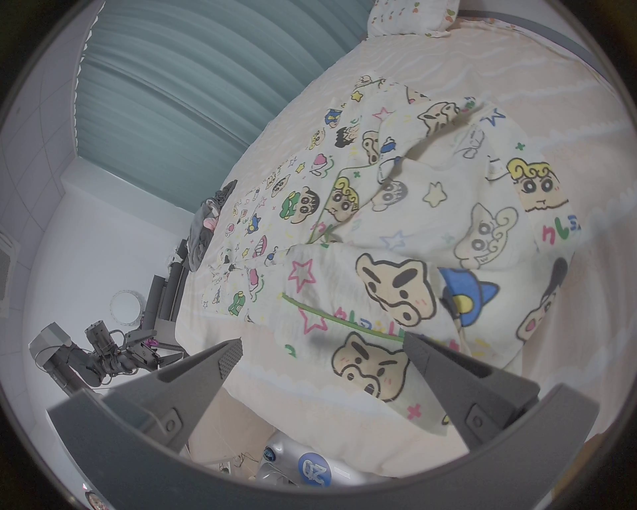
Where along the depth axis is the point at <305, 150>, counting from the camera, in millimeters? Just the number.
307
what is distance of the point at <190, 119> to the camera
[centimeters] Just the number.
108.3
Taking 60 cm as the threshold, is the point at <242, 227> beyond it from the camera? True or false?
False.
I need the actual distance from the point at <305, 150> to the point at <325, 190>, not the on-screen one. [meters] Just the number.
0.162
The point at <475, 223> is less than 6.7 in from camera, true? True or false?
True.
